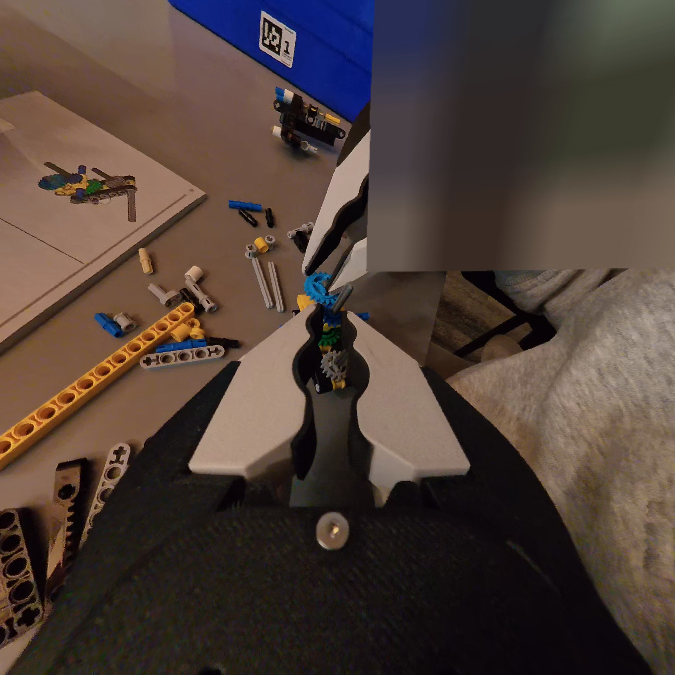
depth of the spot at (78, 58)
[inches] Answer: Roughly 8.9 inches.
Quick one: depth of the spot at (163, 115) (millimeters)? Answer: Around 232 millimeters.
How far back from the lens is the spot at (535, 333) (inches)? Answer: About 12.7 inches from the camera.
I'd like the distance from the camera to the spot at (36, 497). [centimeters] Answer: The camera is 11.1 centimeters from the spot at (36, 497).
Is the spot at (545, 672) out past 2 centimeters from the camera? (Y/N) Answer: Y
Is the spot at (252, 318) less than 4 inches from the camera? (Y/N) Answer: N
